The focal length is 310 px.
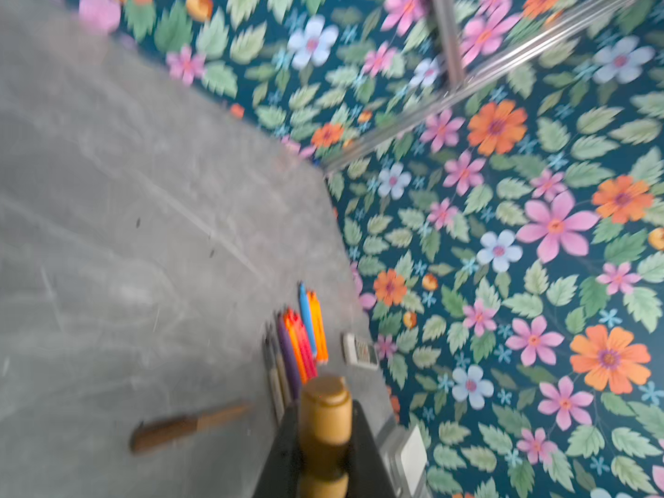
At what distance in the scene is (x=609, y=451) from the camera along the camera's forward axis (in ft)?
2.011

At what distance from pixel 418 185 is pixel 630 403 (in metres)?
0.584

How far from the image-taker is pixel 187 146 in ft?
1.433

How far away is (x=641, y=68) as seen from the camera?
61.9 cm

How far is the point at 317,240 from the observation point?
2.281 ft

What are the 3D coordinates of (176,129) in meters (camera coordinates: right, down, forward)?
(-0.220, -0.157, 0.430)

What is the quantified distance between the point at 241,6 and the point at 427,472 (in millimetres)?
961

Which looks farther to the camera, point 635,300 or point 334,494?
point 635,300

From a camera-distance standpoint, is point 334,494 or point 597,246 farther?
point 597,246

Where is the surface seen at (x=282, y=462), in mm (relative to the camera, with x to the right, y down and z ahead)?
(-11, 44, 69)

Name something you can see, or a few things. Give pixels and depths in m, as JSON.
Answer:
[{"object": "gold cap", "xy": [324, 419], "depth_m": 0.078}]

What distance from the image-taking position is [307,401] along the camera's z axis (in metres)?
0.080

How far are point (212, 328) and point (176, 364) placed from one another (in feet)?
0.196

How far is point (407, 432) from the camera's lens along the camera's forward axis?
65.4cm

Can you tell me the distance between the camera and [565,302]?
25.85 inches

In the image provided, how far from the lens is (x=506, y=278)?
2.326 ft

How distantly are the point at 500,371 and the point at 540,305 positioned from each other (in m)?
0.163

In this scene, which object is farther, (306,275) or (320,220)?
(320,220)
